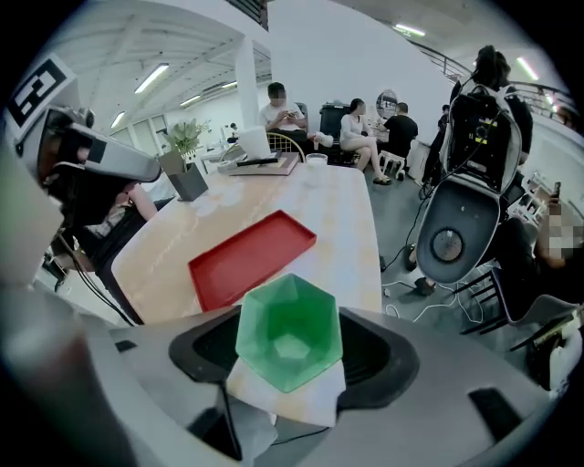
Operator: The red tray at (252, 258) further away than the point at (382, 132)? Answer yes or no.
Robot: no
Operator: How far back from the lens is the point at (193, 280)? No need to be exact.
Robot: 177 mm
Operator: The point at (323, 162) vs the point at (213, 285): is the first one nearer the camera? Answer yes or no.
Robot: no
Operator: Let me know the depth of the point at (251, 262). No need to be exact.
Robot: 204 mm
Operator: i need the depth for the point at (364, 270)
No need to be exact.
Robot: 186 mm
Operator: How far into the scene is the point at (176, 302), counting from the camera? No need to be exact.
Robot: 161 mm
